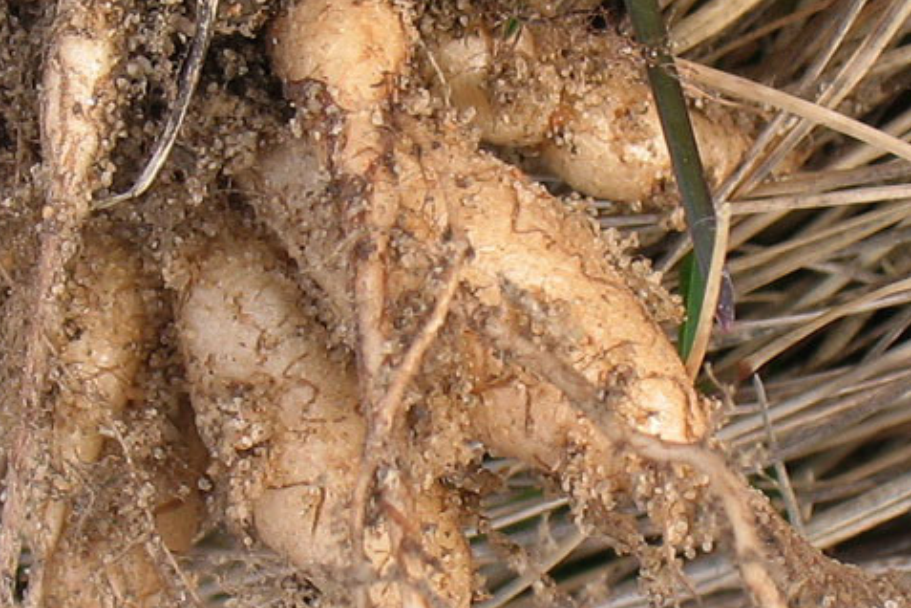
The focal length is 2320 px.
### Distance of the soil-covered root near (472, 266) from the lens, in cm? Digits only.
25.5

